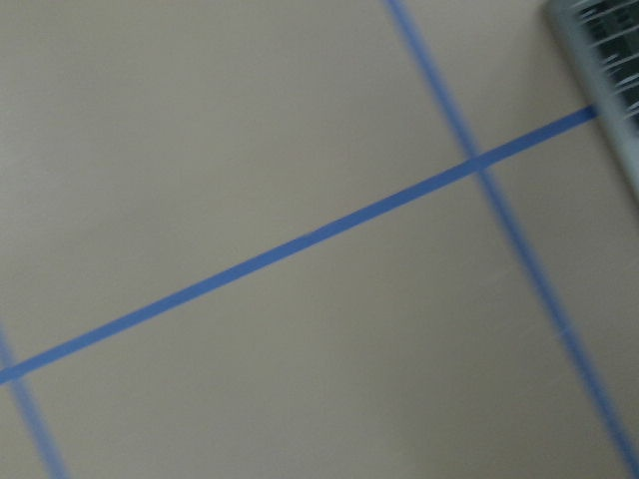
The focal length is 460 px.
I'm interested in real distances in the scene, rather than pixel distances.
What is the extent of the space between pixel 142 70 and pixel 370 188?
200mm

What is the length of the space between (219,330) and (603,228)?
0.299 m

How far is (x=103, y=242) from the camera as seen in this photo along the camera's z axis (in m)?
0.367

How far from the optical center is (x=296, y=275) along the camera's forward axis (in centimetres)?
35.8

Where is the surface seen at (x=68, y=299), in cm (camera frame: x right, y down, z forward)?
(-20.0, 4.7, 36.9)

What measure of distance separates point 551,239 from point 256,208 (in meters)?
0.223

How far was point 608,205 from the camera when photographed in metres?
0.340

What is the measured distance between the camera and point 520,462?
35.0 cm

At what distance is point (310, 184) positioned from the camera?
35.5 centimetres

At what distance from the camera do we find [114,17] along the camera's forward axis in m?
0.362

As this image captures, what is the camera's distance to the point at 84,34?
0.363 m

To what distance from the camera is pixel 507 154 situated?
345 millimetres

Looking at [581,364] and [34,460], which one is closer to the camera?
[581,364]

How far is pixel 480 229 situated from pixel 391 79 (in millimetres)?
131

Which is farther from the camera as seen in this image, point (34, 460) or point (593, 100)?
point (34, 460)

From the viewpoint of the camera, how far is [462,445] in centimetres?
35.3

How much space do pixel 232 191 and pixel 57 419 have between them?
234 millimetres

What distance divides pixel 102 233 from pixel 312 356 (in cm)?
19.2

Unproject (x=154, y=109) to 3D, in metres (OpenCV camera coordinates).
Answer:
(-0.129, -0.103, 0.361)

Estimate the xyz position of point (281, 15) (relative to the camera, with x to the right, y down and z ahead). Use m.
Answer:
(-0.029, -0.173, 0.353)
